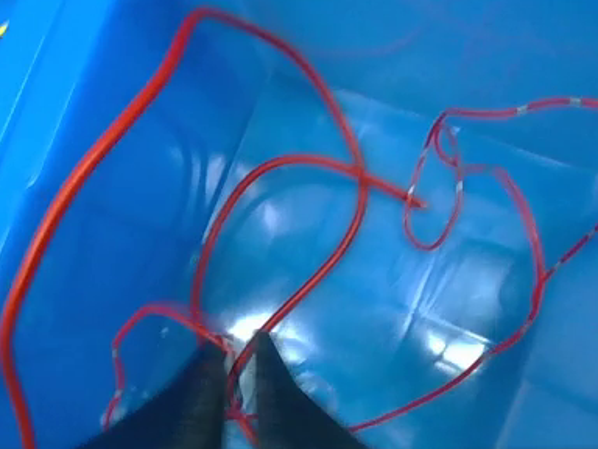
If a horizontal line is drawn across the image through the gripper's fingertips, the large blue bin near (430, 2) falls above it.
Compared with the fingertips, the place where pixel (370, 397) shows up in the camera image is lower.
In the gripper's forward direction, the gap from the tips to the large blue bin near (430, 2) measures 6.4 centimetres.
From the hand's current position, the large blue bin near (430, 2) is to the right.
